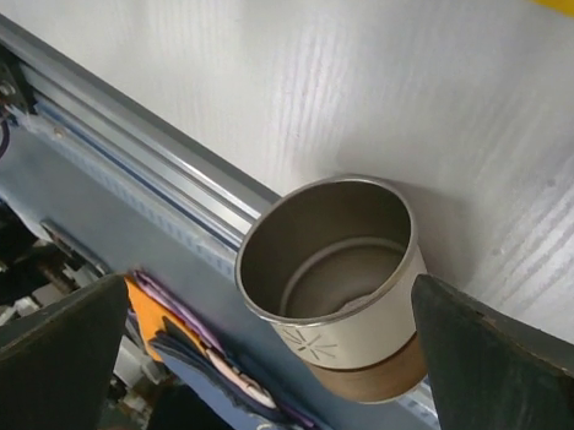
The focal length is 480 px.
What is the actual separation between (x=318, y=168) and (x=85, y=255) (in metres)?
0.619

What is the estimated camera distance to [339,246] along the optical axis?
0.236m

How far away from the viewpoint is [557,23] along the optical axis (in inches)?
4.72

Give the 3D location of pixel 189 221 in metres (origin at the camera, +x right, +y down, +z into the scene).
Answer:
(-0.077, 0.005, 0.377)

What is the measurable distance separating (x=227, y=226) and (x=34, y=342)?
0.843ft

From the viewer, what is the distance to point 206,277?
45.8cm

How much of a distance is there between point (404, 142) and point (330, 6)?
5.6 cm

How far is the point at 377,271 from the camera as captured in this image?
0.760 feet

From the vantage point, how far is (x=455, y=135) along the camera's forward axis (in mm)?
165

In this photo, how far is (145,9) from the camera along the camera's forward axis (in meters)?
0.226

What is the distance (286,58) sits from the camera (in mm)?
190

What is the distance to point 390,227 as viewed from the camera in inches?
8.41

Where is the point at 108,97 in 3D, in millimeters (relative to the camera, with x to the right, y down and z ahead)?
(-121, -80, 322)

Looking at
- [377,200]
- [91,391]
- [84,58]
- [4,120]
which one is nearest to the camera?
[91,391]

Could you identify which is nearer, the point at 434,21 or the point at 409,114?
the point at 434,21

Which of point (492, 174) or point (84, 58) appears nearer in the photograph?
point (492, 174)

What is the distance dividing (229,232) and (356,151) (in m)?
0.168

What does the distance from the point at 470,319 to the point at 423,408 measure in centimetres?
26.5

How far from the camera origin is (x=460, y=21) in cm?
13.5

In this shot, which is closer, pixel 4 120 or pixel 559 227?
pixel 559 227

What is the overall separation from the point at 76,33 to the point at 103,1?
55 millimetres

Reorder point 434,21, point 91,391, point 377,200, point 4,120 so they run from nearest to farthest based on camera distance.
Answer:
point 91,391 < point 434,21 < point 377,200 < point 4,120

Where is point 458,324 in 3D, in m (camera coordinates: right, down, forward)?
(0.041, 0.026, 0.115)
